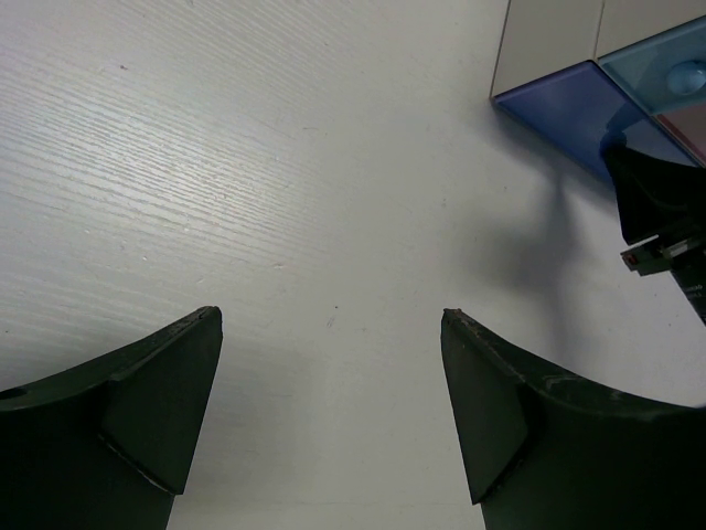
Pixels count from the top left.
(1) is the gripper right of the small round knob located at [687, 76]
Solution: no
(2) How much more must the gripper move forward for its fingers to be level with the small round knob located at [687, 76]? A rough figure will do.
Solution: 162 millimeters
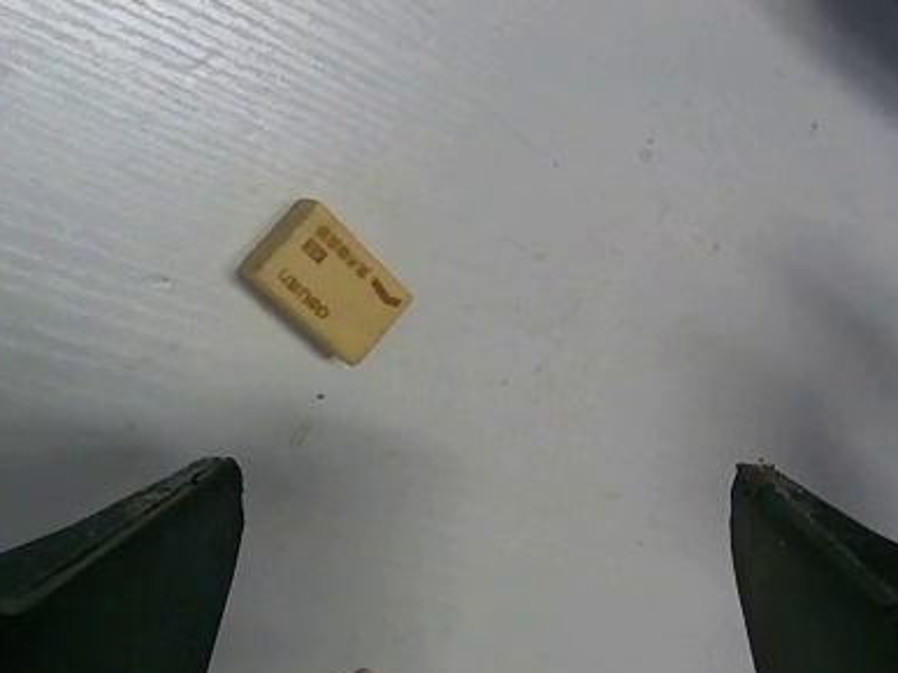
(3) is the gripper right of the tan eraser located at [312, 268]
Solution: yes
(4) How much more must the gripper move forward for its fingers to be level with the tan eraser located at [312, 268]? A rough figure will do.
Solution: 62 millimeters
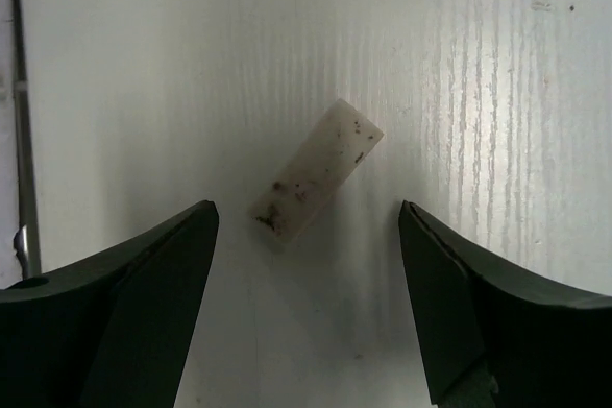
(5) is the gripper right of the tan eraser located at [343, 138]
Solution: no
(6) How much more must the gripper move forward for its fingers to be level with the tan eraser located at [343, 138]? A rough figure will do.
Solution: 15 millimeters
